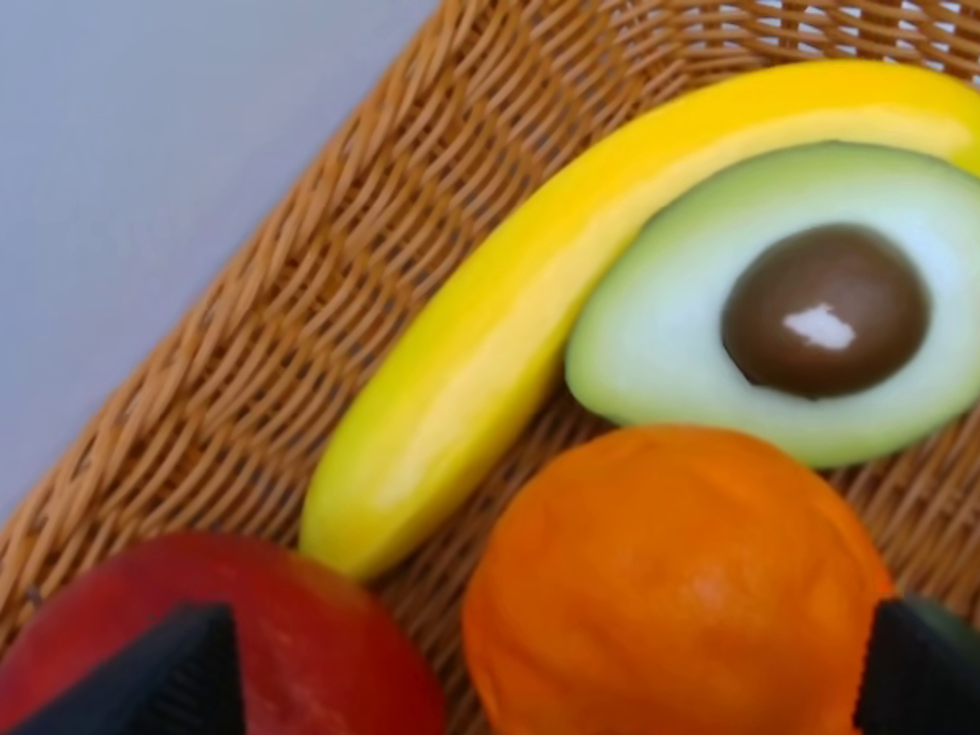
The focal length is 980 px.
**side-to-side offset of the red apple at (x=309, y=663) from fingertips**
1.4 inches left

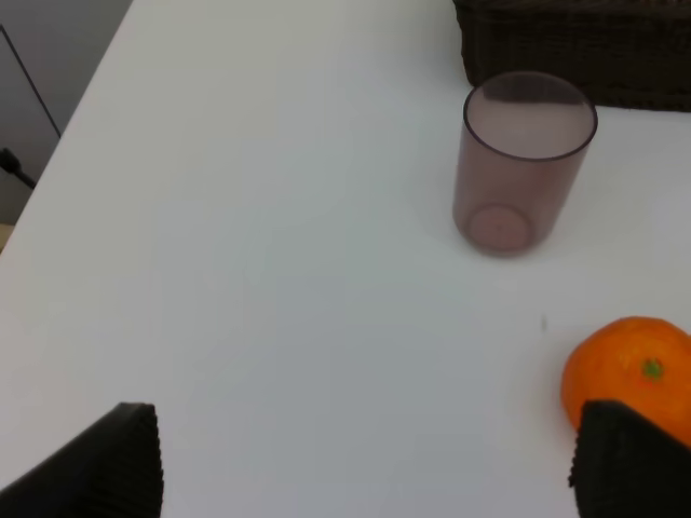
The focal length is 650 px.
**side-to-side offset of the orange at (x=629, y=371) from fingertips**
5.2 inches right

